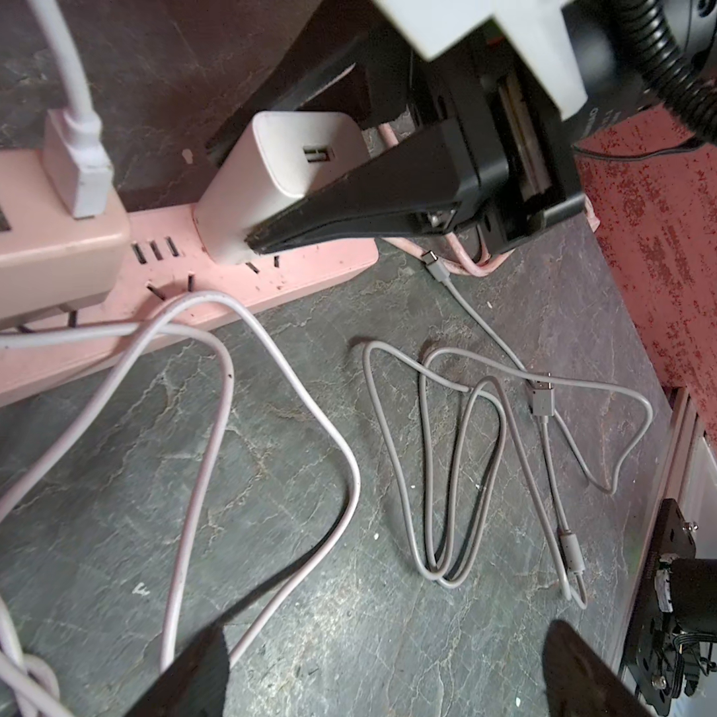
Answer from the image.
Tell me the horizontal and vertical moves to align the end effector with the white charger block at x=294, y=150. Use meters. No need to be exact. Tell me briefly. Move 0.03 metres to the left and 0.09 metres up.
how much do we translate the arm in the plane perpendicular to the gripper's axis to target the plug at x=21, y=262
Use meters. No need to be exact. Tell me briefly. 0.09 metres to the left and 0.07 metres up.
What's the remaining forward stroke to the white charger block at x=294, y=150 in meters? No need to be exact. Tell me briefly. Approx. 0.10 metres.
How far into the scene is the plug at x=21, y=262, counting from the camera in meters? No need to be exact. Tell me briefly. 0.10 metres or so.
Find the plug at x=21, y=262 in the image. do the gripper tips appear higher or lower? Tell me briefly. The gripper tips are lower in the image.
